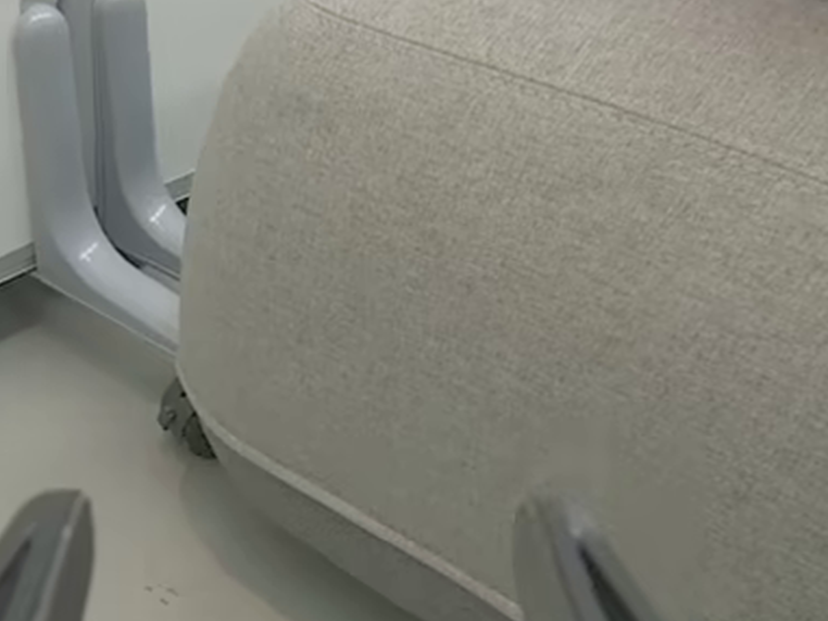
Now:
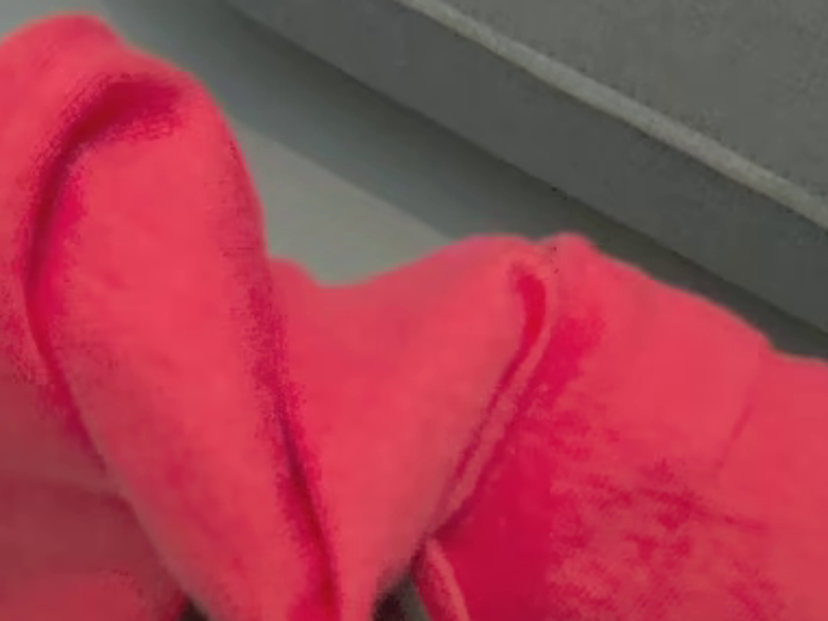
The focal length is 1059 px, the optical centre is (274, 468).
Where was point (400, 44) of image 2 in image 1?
[416, 590]
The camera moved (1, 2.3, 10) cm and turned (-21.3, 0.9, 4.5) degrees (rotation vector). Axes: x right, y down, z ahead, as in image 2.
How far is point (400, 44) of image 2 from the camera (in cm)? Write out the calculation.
In image 1: (416, 590)
Lens distortion: small
Without the rotation = (416, 590) rotated by (21.3, -0.9, -4.5) degrees = (396, 179)
Parallax in y = 179 - 44 = 135 px
Pixels from centre = 179 - 468 = -289 px
Depth = (focal length * move down - pixels from centre * move ahead) / parallax = (1059 * 2.3 - (-289) * 10) / 135 = (2435.7 - (-2890)) / 135 = 5325.7 / 135 = 39.4 cm
